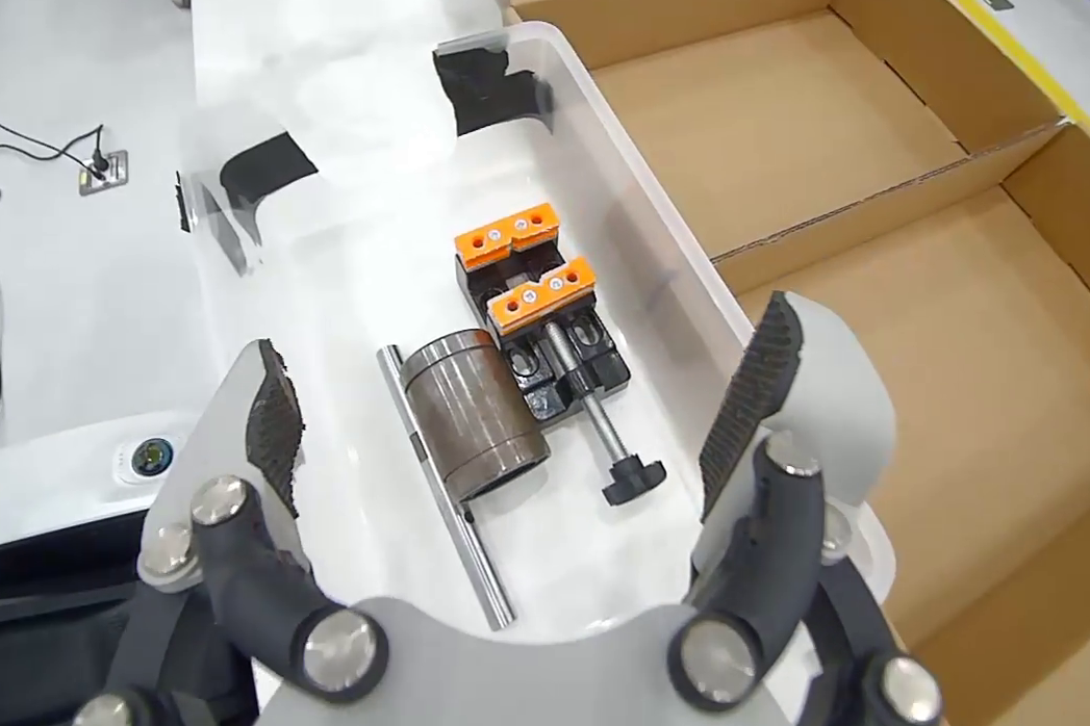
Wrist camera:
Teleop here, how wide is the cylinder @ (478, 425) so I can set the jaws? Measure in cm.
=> approximately 5.0 cm
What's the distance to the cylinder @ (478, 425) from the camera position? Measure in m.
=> approximately 0.225 m
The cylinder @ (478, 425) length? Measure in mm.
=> approximately 72 mm
